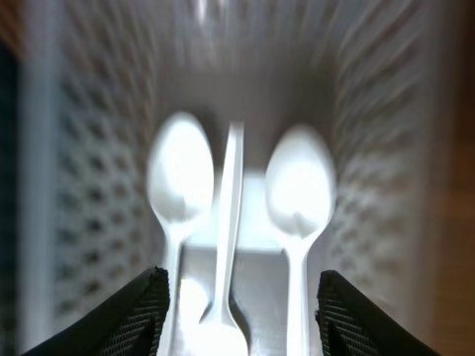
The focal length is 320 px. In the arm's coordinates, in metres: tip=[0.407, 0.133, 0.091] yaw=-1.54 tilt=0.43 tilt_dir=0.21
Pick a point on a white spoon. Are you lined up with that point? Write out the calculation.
White spoon: pixel (219, 336)
Going straight down, the gripper lands at: (255, 233)
Error right in the image: about -0.021 m
Error up in the image: about -0.062 m
Image right, in the arm's axes = (cos(yaw), sin(yaw)) = (cos(-1.54), sin(-1.54)) = (0.031, -1.000)
Image up, in the arm's axes = (-sin(yaw), cos(yaw)) = (1.000, 0.031)
Move = error right * image right + error up * image up = -0.021 * (0.031, -1.000) + (-0.062) * (1.000, 0.031) = (-0.063, 0.019) m
New position = tip + move = (0.407, 0.133) + (-0.063, 0.019) = (0.344, 0.152) m
Distance to move = sqrt((-0.063)^2 + 0.019^2) = 0.066 m
Lined up (within 0.02 m)? 0.066 >= 0.02, so no
